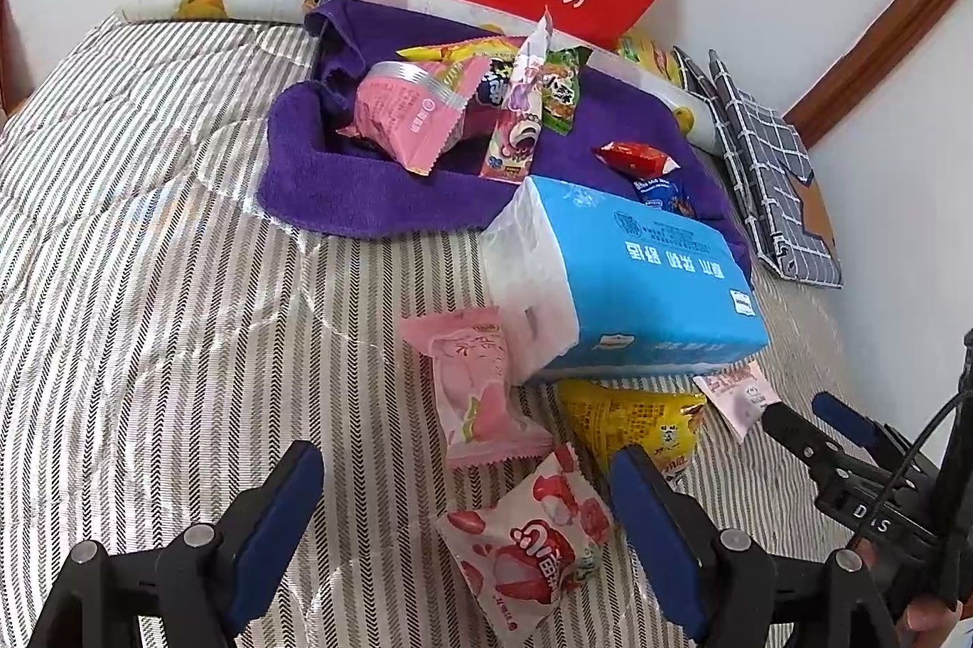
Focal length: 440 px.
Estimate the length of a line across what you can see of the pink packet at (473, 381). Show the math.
Physical span ≈ 6.6 cm
Edge pixels: (449, 312), (502, 460)
Span in pixels = √((502 − 449)² + (460 − 312)²) = 157 px
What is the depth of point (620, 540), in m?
0.19
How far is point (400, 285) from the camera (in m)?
0.20
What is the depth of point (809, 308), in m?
0.41
